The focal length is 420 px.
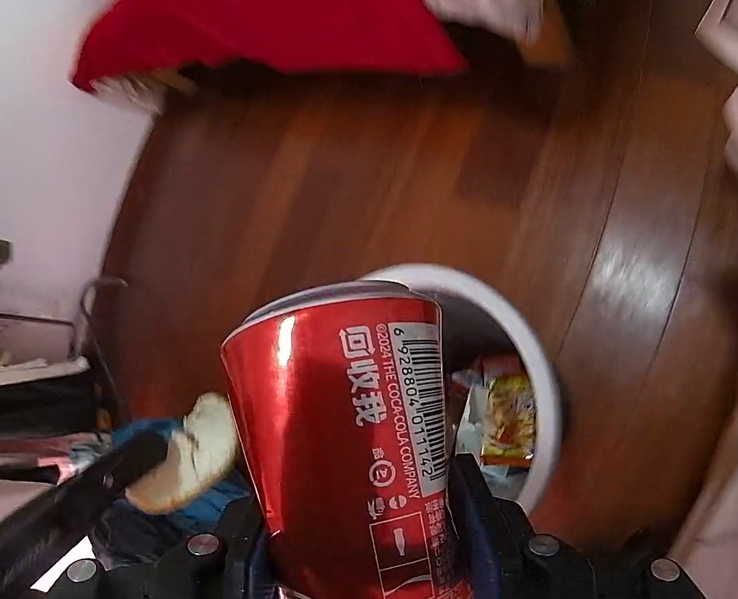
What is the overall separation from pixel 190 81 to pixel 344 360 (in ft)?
5.582

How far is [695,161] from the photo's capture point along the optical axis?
422 millimetres

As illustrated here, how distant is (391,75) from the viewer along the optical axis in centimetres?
77.1

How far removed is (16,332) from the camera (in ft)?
3.694

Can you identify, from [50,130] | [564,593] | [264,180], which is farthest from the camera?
[50,130]

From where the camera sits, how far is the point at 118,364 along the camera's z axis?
130.9 cm

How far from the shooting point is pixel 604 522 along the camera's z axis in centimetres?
41.2

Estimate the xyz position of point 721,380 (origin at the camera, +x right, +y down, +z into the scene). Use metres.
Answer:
(0.420, 0.079, 0.366)

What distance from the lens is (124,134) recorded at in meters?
1.355

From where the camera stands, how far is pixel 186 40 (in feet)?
2.592

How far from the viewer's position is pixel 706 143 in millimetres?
414

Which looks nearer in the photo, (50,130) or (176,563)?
(176,563)

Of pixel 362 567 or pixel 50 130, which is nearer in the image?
pixel 362 567

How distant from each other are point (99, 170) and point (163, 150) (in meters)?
0.271

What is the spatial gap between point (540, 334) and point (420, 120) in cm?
43.1

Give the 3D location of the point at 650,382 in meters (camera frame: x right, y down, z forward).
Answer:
(0.340, 0.089, 0.423)

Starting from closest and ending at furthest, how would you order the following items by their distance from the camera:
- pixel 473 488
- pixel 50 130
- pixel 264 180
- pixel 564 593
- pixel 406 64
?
1. pixel 564 593
2. pixel 473 488
3. pixel 406 64
4. pixel 264 180
5. pixel 50 130

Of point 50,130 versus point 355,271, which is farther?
point 50,130

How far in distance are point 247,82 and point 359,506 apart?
130.0 cm

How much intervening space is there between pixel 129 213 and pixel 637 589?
1.755 metres

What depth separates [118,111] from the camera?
1.296m

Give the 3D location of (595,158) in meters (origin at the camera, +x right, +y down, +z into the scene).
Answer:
(0.314, -0.207, 0.511)

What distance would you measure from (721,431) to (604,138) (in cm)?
41.9
